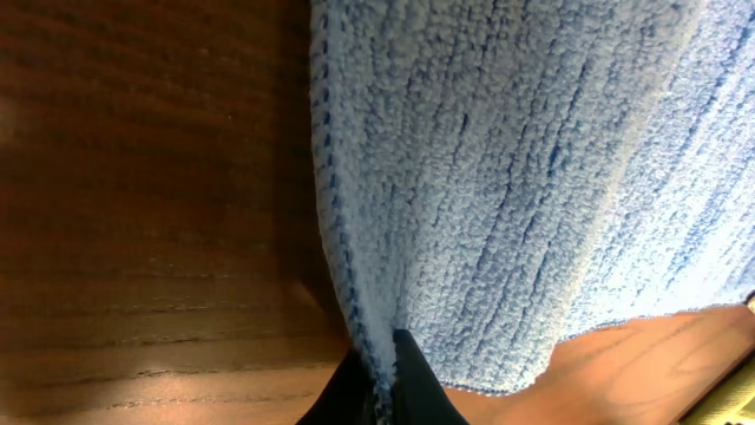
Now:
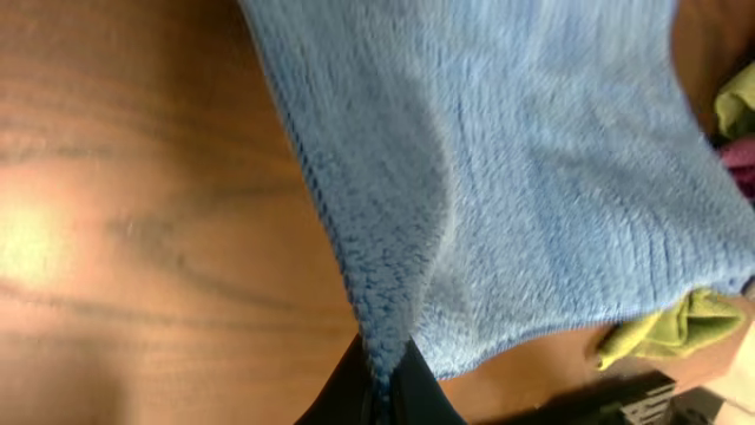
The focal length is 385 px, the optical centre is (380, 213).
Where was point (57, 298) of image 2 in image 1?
out of view
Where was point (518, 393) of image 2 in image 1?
out of view
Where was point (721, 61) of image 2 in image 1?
out of view
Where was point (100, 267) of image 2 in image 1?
out of view
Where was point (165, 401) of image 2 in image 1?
out of view
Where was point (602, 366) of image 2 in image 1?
out of view
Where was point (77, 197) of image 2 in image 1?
out of view
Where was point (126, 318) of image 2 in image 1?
out of view
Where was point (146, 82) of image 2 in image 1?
[130, 328]
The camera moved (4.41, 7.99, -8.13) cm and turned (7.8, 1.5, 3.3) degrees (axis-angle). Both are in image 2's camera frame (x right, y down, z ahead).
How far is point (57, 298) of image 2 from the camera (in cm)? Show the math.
Same point in image 1: out of view, so can't triangulate
Depth by eye ≈ 15.0 cm
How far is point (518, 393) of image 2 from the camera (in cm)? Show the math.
Same point in image 1: out of view, so can't triangulate
Depth by eye ≈ 36.5 cm
